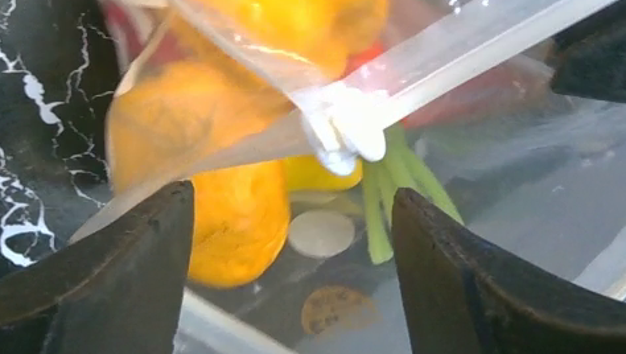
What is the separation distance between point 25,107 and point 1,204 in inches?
2.06

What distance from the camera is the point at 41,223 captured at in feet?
1.02

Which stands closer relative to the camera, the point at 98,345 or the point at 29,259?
the point at 98,345

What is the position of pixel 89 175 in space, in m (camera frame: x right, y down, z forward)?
(-0.126, -0.001, 0.319)

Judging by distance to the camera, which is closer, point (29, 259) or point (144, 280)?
point (144, 280)

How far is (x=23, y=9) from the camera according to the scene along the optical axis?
0.926 feet

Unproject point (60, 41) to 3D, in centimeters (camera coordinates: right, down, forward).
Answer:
(-13.5, -7.2, 29.5)

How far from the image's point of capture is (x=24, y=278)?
0.09 m

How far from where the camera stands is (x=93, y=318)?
3.12 inches

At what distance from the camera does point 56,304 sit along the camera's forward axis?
7.2cm

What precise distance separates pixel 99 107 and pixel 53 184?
4.9 centimetres

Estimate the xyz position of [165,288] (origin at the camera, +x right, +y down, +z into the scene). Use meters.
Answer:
(-0.031, 0.023, 0.121)

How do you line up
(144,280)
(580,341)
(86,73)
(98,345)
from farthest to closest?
(86,73) > (144,280) > (98,345) > (580,341)

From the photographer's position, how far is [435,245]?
10.4cm

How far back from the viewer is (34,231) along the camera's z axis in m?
0.31

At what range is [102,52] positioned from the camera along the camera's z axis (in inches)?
12.13

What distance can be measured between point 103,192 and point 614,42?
0.28 metres

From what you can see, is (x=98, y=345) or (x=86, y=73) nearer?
(x=98, y=345)

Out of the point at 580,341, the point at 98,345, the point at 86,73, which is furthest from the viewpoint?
the point at 86,73

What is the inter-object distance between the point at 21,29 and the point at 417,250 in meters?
0.26

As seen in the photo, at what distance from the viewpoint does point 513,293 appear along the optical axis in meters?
0.08

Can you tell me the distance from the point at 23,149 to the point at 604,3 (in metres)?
0.28
